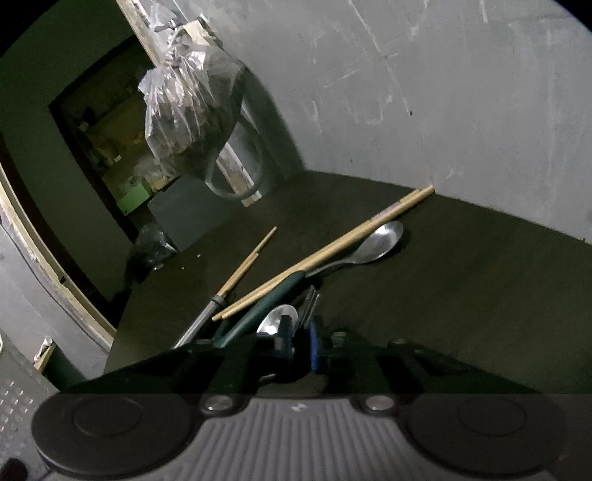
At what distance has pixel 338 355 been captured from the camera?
0.304 feet

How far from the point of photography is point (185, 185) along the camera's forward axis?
1055 mm

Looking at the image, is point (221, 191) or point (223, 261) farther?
point (221, 191)

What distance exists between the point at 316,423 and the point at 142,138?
213.9 centimetres

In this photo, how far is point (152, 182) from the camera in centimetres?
174.0

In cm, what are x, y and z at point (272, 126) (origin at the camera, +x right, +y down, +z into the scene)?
(-6.2, -30.0, 58.1)

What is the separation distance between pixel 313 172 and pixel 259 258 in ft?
0.89

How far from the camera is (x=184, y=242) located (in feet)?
3.71

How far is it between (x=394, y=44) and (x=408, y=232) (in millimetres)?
166

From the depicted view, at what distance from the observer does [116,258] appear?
5.583 ft

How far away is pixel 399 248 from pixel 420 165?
0.332ft

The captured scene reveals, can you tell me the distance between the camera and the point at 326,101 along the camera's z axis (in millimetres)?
327

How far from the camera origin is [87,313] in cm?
74.4

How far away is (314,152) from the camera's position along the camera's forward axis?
1.582ft

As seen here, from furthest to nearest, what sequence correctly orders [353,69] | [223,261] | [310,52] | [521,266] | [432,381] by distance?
1. [223,261]
2. [310,52]
3. [353,69]
4. [521,266]
5. [432,381]

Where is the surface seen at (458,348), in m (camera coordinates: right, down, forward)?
(0.086, 0.049, 0.125)

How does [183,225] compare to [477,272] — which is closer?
[477,272]

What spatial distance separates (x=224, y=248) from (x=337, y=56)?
0.33 m

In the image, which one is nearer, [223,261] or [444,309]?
[444,309]

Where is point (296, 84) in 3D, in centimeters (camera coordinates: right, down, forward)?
(-0.4, -25.9, 35.6)

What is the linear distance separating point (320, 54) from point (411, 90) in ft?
0.44

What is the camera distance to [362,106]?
26.9 cm

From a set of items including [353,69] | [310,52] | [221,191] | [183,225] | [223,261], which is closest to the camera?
[353,69]
